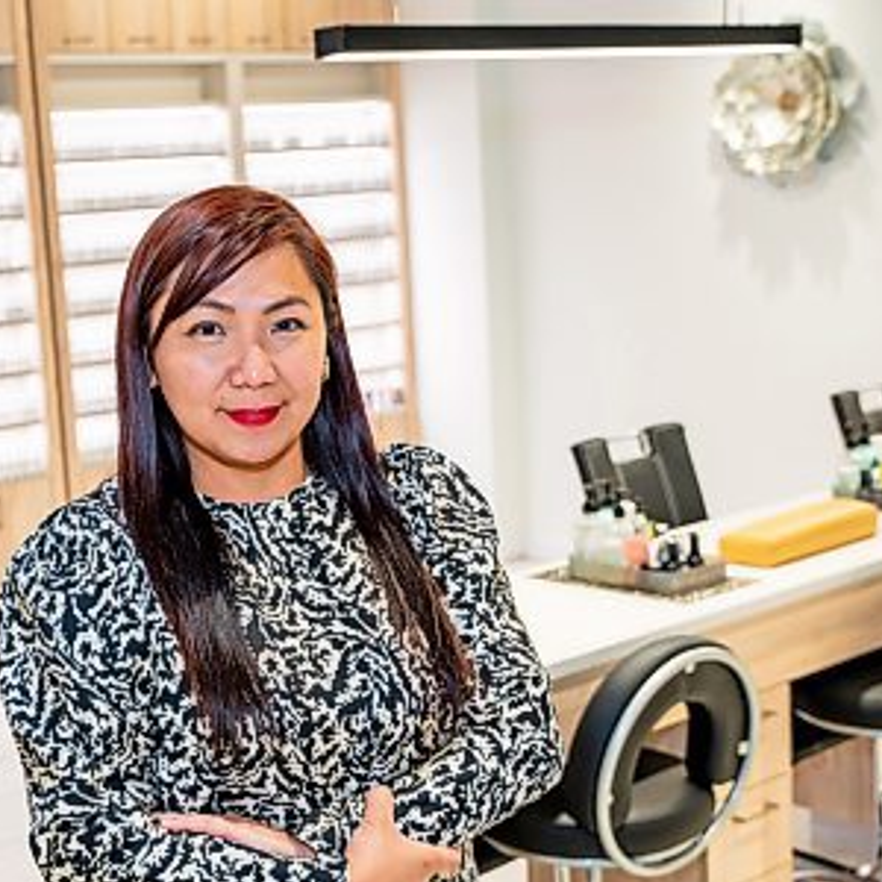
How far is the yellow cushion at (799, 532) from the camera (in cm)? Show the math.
Opposite edges: (723, 557), (877, 509)
Real size ≈ 37.9 cm
Apparent size = √((877 - 723)² + (557 - 509)²) = 161 px
Focal length ≈ 1660 px
Depth = focal length · real size / apparent size = 1660 · 37.9 / 161 = 390.8 cm
